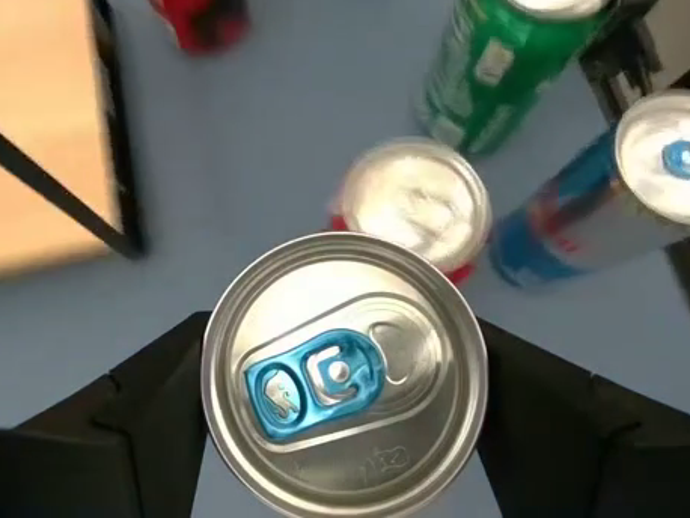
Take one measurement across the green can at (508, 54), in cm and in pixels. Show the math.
Real span ≈ 6.0 cm
Opposite edges: (446, 32), (559, 73)
Span in pixels = √((559 - 446)² + (73 - 32)²) = 120 px
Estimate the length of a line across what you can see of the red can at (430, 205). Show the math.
Real span ≈ 5.8 cm
Opposite edges: (350, 170), (488, 231)
Span in pixels = √((488 - 350)² + (231 - 170)²) = 151 px
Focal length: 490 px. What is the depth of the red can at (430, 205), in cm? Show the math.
Depth = focal length × real span / span in pixels = 490 × 5.8 / 151 = 18.8 cm
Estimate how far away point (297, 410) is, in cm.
8.8
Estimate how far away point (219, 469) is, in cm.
27.1
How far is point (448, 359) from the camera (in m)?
0.088
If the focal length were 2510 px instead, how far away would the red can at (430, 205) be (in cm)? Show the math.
Depth = focal length × real span / span in pixels = 2510 × 5.8 / 151 = 96.4 cm
